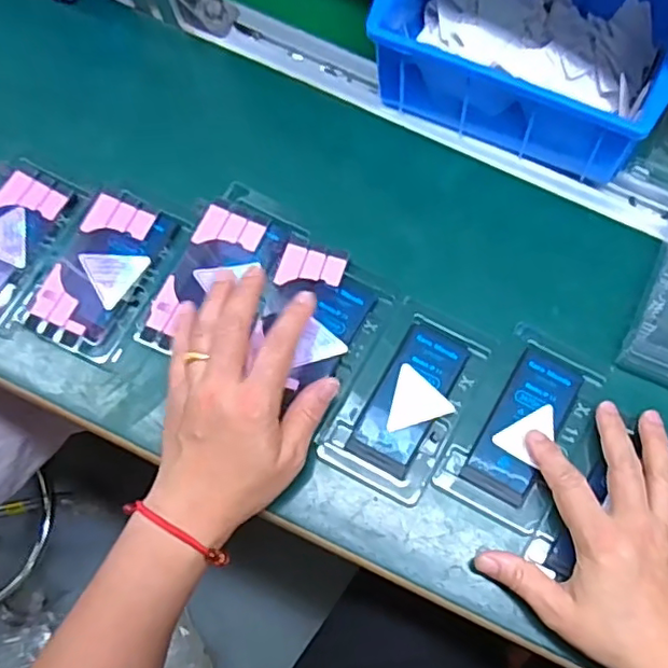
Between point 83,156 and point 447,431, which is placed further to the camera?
point 83,156

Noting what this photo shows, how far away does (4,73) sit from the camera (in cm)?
54.5

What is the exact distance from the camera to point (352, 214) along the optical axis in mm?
476

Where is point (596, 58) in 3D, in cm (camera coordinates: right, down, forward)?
(19.2, -19.5, 48.4)

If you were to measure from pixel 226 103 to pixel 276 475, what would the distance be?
0.984ft

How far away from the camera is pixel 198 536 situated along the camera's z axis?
0.36 meters

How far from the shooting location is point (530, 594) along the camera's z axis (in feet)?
1.12

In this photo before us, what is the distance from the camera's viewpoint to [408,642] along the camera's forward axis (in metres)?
0.49

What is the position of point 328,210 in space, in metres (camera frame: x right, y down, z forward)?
(-0.001, -0.084, 0.479)

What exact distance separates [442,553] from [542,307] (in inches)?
7.21

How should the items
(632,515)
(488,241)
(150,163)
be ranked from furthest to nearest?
1. (150,163)
2. (488,241)
3. (632,515)

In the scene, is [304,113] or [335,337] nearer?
[335,337]

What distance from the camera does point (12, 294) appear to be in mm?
467

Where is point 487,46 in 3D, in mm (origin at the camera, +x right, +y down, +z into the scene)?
(113, -199, 487)

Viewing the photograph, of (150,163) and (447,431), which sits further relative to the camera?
(150,163)

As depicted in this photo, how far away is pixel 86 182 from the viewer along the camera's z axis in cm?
49.9

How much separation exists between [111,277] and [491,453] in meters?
0.28

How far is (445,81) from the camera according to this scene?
1.517 feet

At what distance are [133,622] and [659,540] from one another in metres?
0.31

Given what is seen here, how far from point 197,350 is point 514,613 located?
25.2cm

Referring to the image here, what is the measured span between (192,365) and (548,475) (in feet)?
0.74

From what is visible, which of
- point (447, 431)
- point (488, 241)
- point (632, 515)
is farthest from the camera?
point (488, 241)

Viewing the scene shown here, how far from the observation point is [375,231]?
1.543ft
